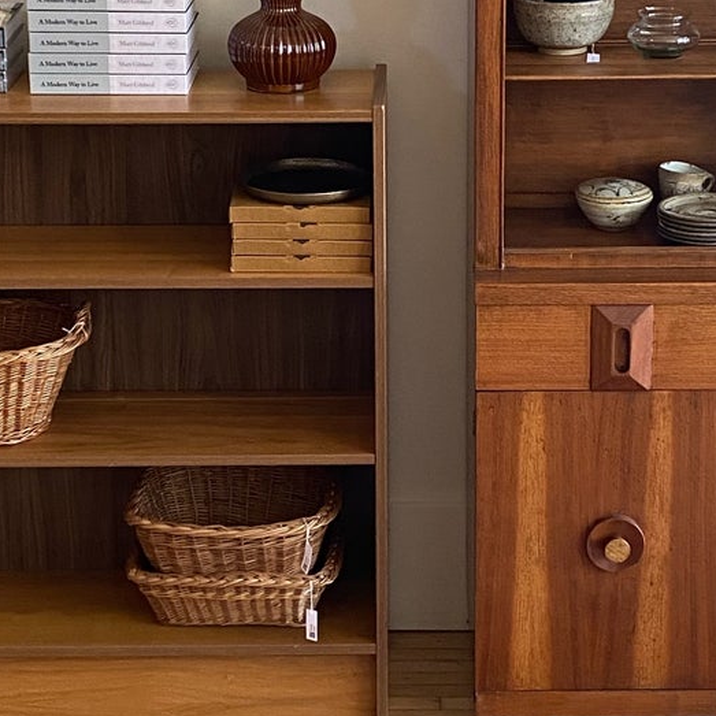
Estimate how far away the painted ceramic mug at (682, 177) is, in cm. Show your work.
Edges: (657, 183), (712, 174)
Actual size: about 8.6 cm
Size in the image = sqrt((712 - 657)^2 + (183 - 174)^2) = 56 px
Focal length: about 2140 px
Distance from the camera = focal length * actual size / size in the image = 2140 * 8.6 / 56 = 328.6 cm
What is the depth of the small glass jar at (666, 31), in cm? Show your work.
Edges: (625, 35), (699, 35)
Actual size: about 11.0 cm
Size in the image = 699 - 625 = 74 px
Distance from the camera = focal length * actual size / size in the image = 2140 * 11.0 / 74 = 318.1 cm
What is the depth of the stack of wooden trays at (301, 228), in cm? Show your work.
Edges: (230, 232), (373, 235)
Actual size: about 20.7 cm
Size in the image = sqrt((373 - 230)^2 + (235 - 232)^2) = 143 px
Distance from the camera = focal length * actual size / size in the image = 2140 * 20.7 / 143 = 309.8 cm
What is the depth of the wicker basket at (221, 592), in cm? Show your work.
Edges: (127, 577), (341, 563)
Actual size: about 32.8 cm
Size in the image = sqrt((341 - 127)^2 + (577 - 563)^2) = 214 px
Distance from the camera = focal length * actual size / size in the image = 2140 * 32.8 / 214 = 328.0 cm
